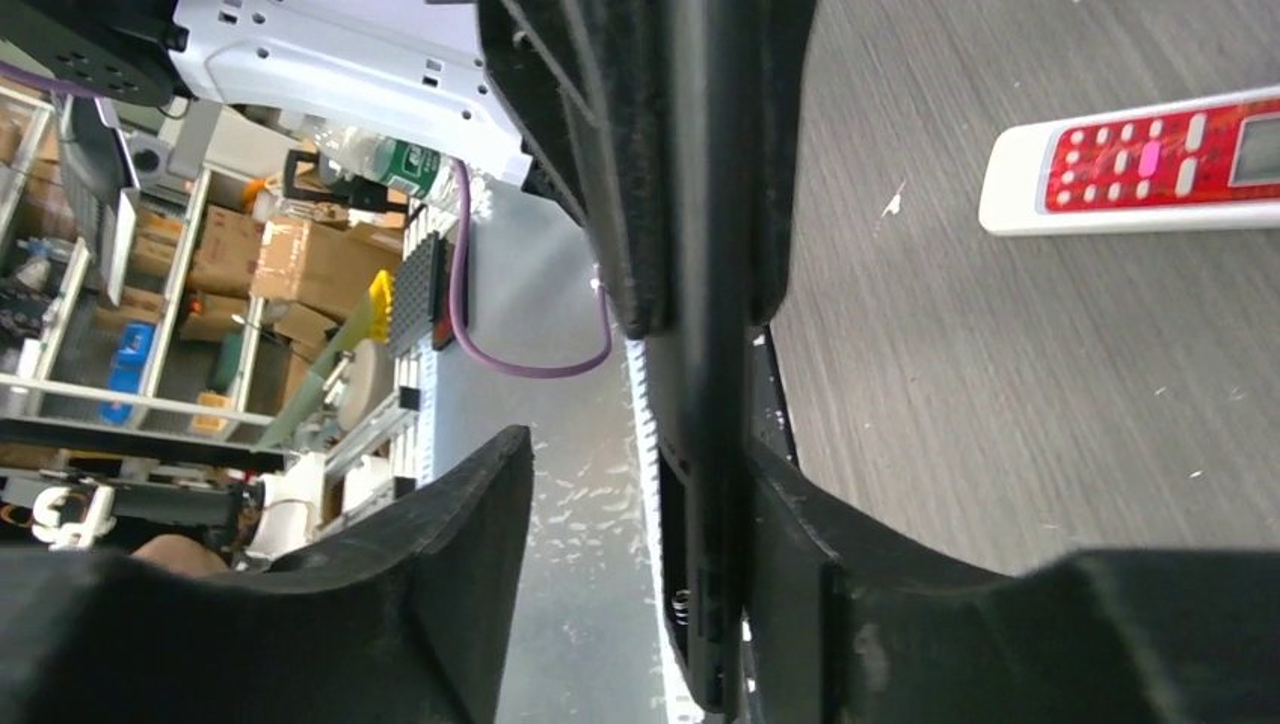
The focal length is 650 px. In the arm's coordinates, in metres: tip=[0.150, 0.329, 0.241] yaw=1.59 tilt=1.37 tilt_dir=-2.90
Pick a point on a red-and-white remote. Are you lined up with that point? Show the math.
Red-and-white remote: at (1166, 166)
Where the gripper would land if it went straight down: (1000, 536)
Error right in the image ≈ 0.100 m
Error up in the image ≈ 0.137 m
Image right, in the arm's axes = (cos(yaw), sin(yaw)) = (cos(1.59), sin(1.59)) = (-0.019, 1.000)
Image up, in the arm's axes = (-sin(yaw), cos(yaw)) = (-1.000, -0.019)
Move = error right × image right + error up × image up = 0.100 × (-0.019, 1.000) + 0.137 × (-1.000, -0.019) = (-0.139, 0.097) m
Target = tip + move = (0.150, 0.329) + (-0.139, 0.097) = (0.011, 0.426) m
Length of the move = √((-0.139)² + 0.097²) = 0.169 m
Lined up (within 0.02 m)? 0.169 ≥ 0.02, so no
